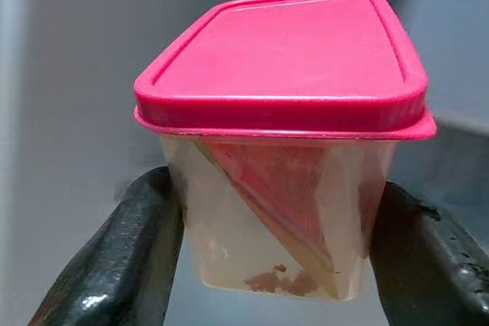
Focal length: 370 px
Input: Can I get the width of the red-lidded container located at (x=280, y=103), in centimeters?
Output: 5.8 centimeters
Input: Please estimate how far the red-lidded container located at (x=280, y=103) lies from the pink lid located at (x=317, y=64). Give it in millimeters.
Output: 20 millimeters
